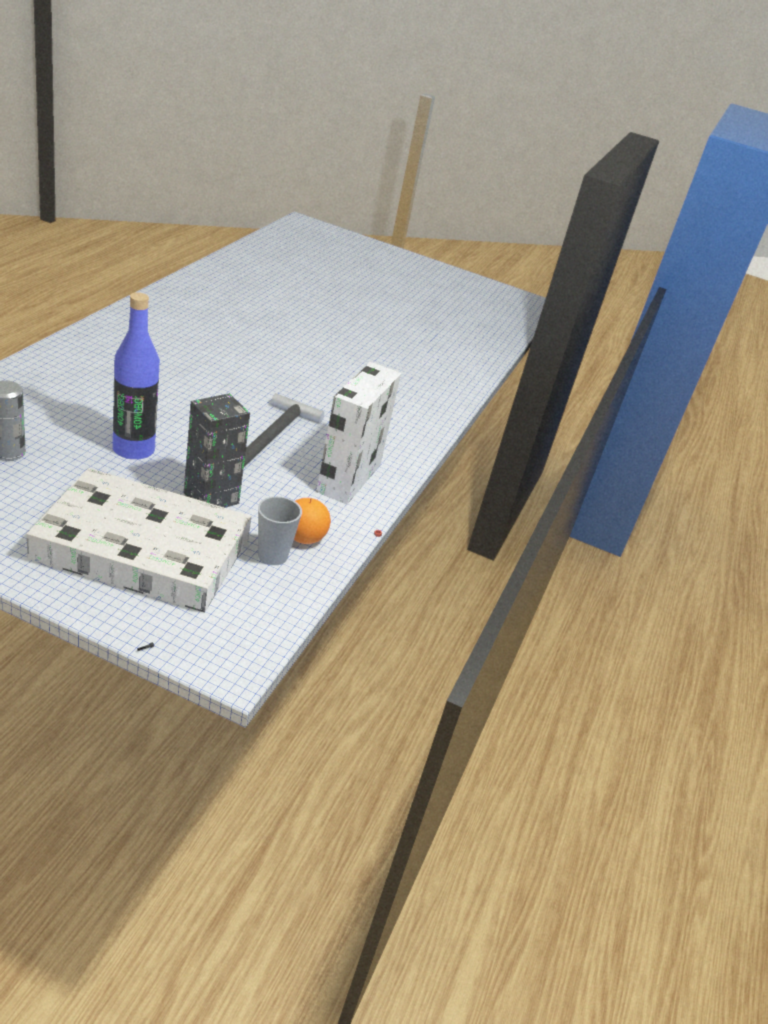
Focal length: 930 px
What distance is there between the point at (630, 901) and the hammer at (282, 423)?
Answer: 1.18 meters
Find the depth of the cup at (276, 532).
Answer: 1.47 meters
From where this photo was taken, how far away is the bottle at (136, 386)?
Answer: 1.59 meters
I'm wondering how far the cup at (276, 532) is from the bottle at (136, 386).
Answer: 0.38 meters
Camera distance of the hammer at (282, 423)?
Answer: 1.83 meters
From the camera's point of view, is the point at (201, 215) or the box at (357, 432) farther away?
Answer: the point at (201, 215)
